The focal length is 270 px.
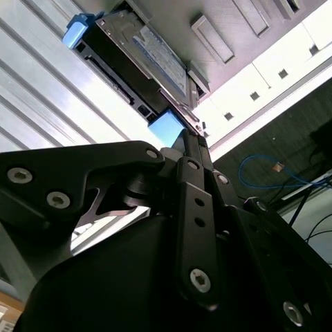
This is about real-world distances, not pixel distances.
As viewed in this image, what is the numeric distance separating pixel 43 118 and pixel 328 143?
47.04 inches

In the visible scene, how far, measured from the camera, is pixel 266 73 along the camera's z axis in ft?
1.043

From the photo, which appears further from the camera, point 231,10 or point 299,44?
point 299,44

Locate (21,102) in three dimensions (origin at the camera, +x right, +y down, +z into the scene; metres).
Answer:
(-0.184, -0.081, 0.350)

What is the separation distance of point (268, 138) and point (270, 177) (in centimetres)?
23.4

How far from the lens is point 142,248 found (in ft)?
0.252

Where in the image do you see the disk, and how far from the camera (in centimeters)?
[146,59], 18.9 centimeters

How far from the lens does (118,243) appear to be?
75 mm

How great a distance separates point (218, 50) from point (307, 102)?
3.455 feet

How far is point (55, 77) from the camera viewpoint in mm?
331

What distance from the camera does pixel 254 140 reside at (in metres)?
1.283

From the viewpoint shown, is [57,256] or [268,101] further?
[268,101]

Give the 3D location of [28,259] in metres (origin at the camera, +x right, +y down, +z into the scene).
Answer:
(-0.034, 0.023, 0.069)

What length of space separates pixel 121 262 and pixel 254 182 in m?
1.432

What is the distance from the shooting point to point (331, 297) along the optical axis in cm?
7.6

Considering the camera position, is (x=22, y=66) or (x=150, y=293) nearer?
(x=150, y=293)

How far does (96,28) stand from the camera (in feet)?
0.520

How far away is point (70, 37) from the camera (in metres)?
0.154
